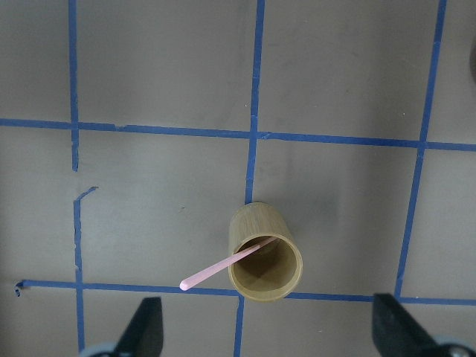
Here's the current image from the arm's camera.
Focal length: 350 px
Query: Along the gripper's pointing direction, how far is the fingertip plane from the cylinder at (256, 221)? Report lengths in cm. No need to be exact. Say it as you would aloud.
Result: twenty-five centimetres
